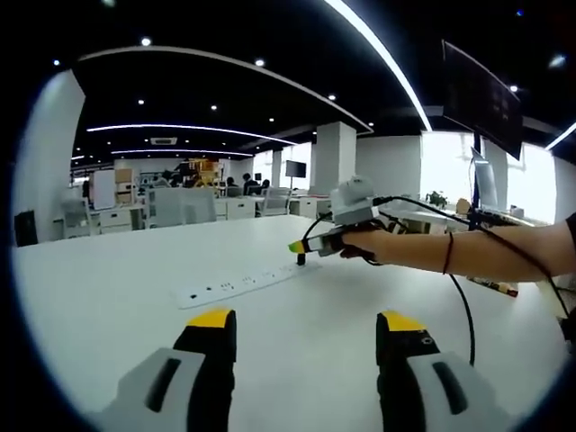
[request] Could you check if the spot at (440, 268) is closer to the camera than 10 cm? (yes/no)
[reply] No.
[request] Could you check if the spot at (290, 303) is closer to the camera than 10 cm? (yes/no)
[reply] No.
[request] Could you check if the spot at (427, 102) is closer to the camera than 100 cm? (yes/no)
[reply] No.
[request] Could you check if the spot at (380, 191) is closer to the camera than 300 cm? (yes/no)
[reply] No.
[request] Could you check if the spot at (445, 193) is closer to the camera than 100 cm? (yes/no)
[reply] No.
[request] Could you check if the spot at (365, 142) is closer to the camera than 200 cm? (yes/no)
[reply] No.
